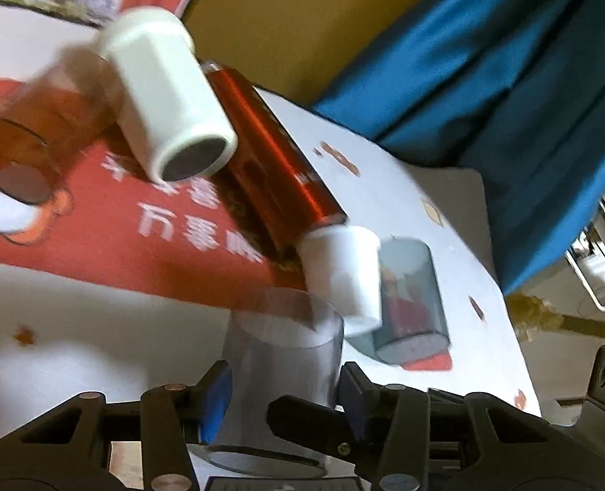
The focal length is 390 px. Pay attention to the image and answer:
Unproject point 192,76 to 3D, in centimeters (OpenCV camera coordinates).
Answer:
(-7.7, -12.2, 25.1)

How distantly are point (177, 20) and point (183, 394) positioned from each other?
292 mm

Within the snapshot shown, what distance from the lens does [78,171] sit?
23.4 cm

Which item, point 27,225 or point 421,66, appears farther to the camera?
point 421,66

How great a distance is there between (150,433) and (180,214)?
8.54 inches

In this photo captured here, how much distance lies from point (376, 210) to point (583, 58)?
14.11 inches

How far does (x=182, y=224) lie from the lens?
0.267 m

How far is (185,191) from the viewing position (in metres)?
0.289

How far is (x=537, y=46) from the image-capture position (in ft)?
1.281

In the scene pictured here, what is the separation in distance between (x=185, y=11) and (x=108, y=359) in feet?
1.967

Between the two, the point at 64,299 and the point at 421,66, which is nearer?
the point at 64,299

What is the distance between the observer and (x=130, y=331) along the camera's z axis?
199mm

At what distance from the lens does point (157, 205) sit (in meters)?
0.263

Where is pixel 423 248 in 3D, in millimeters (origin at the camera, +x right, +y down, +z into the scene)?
(106, 1, 328)

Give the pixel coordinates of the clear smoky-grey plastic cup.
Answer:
[281, 357]

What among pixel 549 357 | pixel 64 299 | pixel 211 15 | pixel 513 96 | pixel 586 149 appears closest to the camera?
pixel 64 299

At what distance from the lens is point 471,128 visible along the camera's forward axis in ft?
1.803

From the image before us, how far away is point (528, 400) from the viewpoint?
0.450 metres
